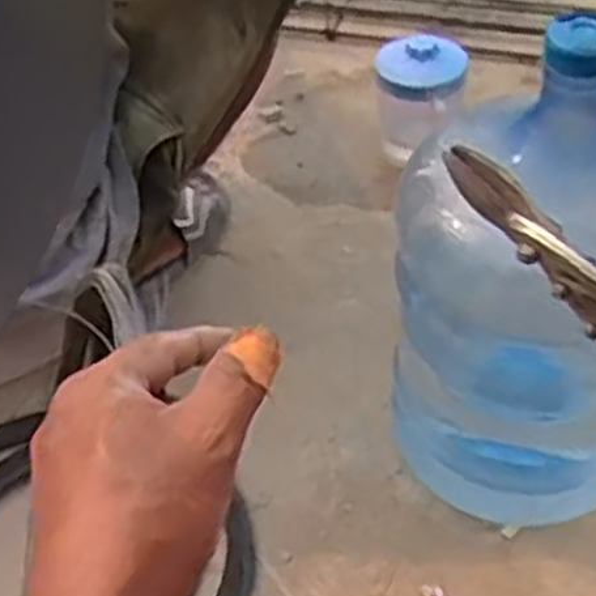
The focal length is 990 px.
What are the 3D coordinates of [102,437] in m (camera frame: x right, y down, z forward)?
(-0.062, 0.045, 0.318)

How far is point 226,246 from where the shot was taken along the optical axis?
1361 mm

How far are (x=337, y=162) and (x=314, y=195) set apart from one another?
80 millimetres

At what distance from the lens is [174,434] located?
0.324 metres

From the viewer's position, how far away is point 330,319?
4.187 feet

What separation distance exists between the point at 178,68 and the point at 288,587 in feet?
1.790

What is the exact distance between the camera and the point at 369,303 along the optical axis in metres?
1.306

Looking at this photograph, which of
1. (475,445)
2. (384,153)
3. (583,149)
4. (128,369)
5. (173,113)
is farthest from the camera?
(384,153)

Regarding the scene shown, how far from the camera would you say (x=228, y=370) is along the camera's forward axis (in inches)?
13.81

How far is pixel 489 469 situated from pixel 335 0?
3.492 feet

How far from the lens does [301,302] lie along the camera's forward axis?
128.9 centimetres

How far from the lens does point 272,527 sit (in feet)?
3.397

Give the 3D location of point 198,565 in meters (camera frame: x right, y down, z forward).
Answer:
(-0.032, 0.084, 0.311)

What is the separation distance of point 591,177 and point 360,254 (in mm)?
560

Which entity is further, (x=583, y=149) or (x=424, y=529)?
(x=424, y=529)

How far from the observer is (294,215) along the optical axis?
1400 millimetres

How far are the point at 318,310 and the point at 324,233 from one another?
0.139 m

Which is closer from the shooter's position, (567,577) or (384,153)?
(567,577)

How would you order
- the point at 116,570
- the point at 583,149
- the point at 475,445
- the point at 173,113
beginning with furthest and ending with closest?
the point at 173,113
the point at 475,445
the point at 583,149
the point at 116,570

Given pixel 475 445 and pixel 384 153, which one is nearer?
pixel 475 445

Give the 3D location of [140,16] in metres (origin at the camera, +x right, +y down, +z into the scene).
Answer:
(-0.158, -0.284, 1.028)

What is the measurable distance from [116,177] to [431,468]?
43.6 centimetres

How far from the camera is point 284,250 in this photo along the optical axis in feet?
4.414
